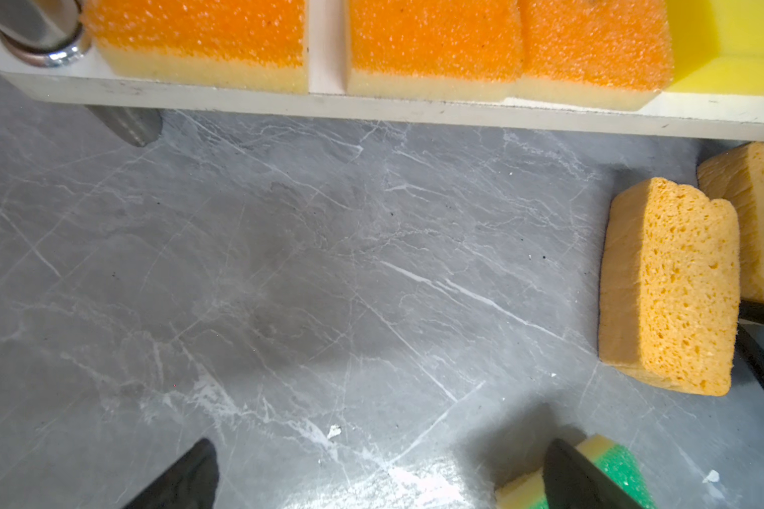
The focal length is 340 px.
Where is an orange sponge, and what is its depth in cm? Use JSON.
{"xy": [432, 26], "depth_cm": 12.9}
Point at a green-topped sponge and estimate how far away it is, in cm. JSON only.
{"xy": [520, 502], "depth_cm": 16.4}
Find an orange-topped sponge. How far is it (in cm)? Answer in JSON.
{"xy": [214, 28], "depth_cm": 11.4}
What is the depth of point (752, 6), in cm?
15.2
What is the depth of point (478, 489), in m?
0.193
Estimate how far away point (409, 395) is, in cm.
19.3
